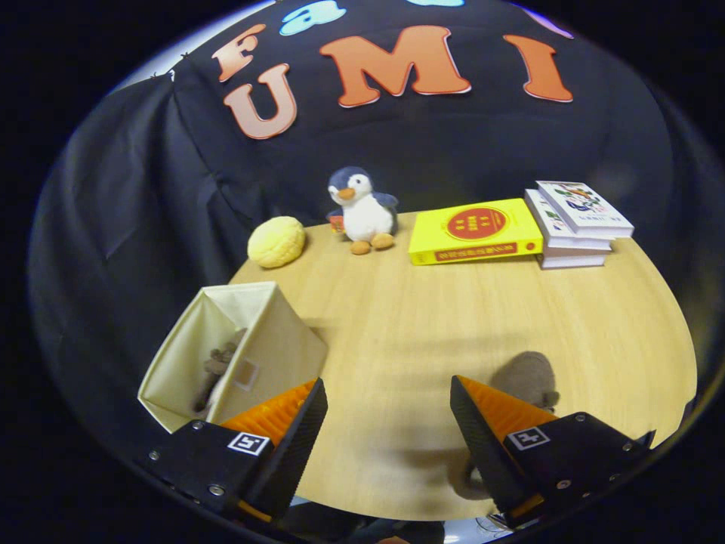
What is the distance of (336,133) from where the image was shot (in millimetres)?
631

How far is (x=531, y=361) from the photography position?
21.7 cm

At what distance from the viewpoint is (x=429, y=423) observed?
0.814 ft

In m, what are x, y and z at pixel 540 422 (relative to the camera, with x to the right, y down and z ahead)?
(0.074, 0.073, 0.065)

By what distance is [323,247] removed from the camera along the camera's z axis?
66.6 cm

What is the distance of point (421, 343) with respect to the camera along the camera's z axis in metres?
0.35

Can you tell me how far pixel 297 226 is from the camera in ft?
2.16

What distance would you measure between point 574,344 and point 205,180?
1.29 meters

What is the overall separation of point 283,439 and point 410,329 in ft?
1.06

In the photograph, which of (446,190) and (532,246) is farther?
(446,190)

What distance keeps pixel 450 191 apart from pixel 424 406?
62.7 centimetres

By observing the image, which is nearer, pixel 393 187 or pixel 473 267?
pixel 473 267

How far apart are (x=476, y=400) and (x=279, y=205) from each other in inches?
40.19

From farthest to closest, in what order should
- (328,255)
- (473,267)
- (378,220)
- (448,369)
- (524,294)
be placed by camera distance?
(328,255) > (378,220) > (473,267) > (524,294) > (448,369)

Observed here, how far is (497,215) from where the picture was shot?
0.45 meters

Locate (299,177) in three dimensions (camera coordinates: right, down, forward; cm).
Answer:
(-23.0, -38.4, 80.8)

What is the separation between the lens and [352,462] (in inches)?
9.07

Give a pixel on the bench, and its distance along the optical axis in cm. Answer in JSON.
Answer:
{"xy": [425, 325], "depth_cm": 37.5}
